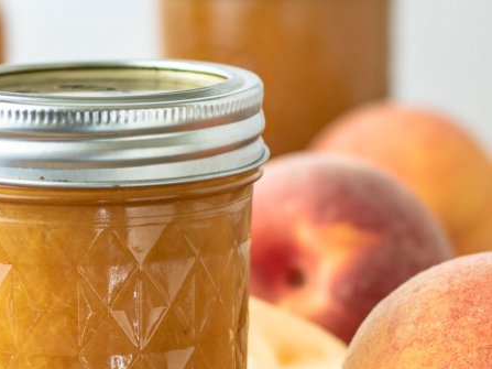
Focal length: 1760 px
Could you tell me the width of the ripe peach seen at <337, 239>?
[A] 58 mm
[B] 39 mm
A
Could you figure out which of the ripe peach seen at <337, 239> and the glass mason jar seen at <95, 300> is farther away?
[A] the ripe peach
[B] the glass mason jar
A
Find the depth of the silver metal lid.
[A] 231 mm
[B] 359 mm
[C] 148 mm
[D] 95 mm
B
